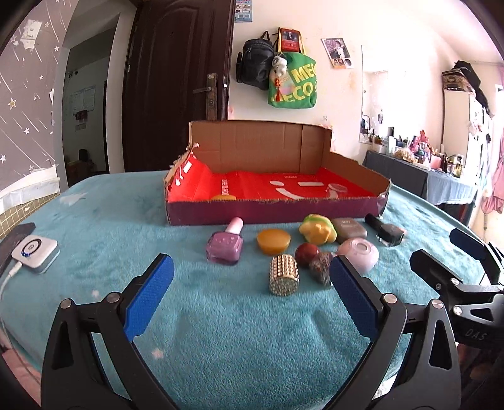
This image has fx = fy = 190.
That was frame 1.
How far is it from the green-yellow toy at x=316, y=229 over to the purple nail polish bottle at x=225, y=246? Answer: Close to 10.2 cm.
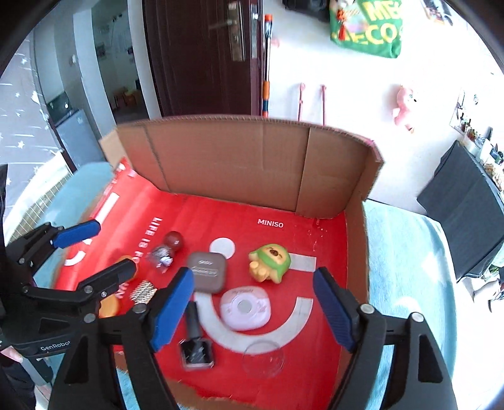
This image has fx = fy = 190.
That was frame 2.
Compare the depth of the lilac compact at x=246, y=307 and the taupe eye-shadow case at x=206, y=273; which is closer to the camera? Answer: The lilac compact sits closer.
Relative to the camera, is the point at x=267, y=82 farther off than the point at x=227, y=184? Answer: Yes
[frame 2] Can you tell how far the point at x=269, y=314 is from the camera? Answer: 17.7 cm, roughly.
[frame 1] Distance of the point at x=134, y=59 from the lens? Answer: Roughly 89.3 cm.
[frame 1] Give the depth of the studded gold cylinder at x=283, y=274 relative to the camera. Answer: Roughly 14.7 cm.
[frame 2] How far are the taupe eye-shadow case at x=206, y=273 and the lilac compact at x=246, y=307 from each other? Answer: Just about 5.9 cm.
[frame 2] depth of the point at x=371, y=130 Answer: It's roughly 82.2 cm from the lens.
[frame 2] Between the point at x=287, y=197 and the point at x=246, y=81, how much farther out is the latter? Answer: by 35.0 cm
